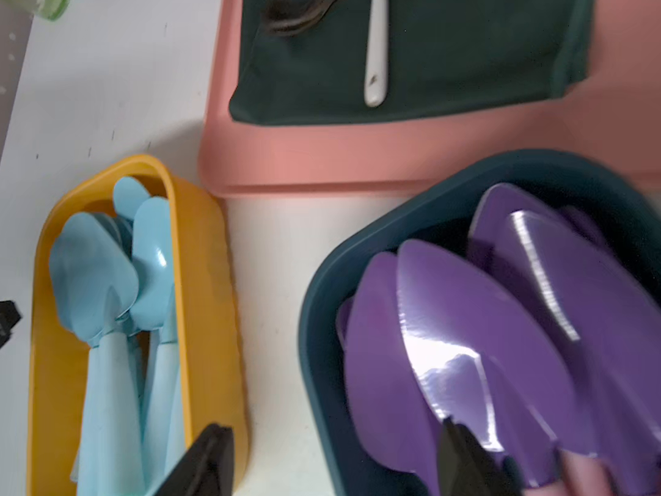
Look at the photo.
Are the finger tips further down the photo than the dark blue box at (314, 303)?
yes

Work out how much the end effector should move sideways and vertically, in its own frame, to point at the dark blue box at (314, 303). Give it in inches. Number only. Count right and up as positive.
-0.4, -2.0

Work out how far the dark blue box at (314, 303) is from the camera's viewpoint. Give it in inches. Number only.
8.5

